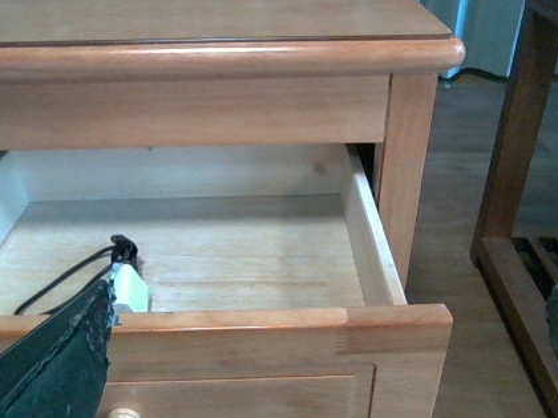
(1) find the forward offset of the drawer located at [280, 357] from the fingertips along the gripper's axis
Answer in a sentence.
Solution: In the gripper's forward direction, the gap from the tips to the drawer located at [280, 357] measures 4.9 inches.
